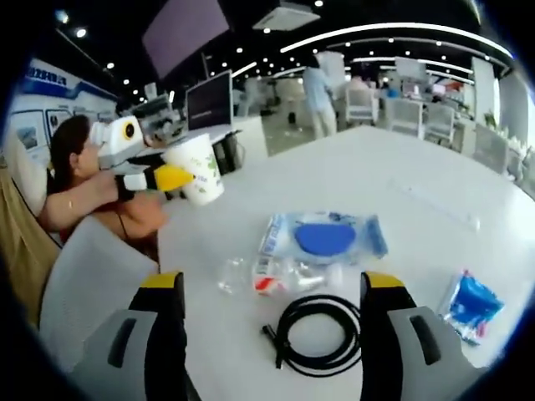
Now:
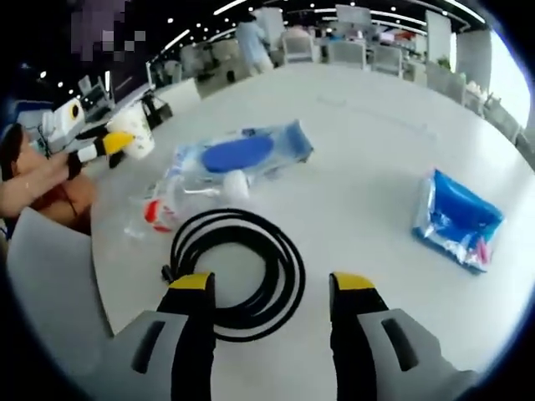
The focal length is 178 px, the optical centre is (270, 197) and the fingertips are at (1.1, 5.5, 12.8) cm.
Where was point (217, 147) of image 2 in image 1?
[309, 226]
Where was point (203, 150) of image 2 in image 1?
[295, 226]
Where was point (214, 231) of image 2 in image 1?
[313, 306]
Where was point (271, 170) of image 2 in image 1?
[355, 261]
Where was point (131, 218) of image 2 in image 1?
[226, 275]
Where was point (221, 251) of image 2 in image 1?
[314, 319]
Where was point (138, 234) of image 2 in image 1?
[230, 289]
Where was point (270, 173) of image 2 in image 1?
[353, 263]
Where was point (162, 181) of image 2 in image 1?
[275, 261]
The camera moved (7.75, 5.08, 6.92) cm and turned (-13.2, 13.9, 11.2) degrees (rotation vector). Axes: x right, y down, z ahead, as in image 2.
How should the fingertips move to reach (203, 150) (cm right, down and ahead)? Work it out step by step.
Same point in image 1: (295, 226)
Lens distortion: too large to triangulate
Depth by eye ≈ 27.2 cm
Right of the camera ≈ -11.1 cm
Down from the camera ≈ -7.7 cm
Offset = (right, down, depth) - fingertips = (-11.1, -7.7, 27.2) - (1.1, 5.5, 12.8) = (-12.2, -13.2, 14.4) cm
Between the fingers? no
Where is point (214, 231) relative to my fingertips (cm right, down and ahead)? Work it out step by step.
Same point in image 1: (313, 306)
Lens distortion: too large to triangulate
Depth by eye ≈ 16.1 cm
Right of the camera ≈ -5.3 cm
Down from the camera ≈ 3.2 cm
Offset = (right, down, depth) - fingertips = (-5.3, 3.2, 16.1) - (1.1, 5.5, 12.8) = (-6.4, -2.3, 3.3) cm
Between the fingers? no
